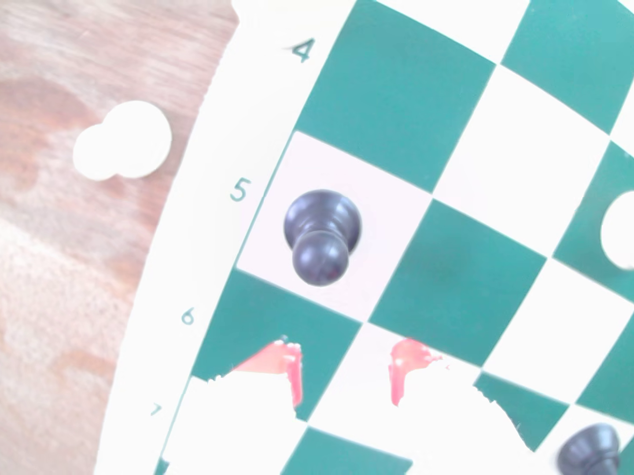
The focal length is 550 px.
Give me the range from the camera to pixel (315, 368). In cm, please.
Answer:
14.6 cm
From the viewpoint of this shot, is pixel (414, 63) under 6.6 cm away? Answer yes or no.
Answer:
no
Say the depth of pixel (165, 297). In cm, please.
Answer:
14.1 cm
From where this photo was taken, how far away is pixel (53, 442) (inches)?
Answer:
6.3 in
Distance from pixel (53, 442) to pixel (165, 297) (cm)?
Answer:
8.3 cm
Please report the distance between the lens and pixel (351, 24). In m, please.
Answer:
0.118 m
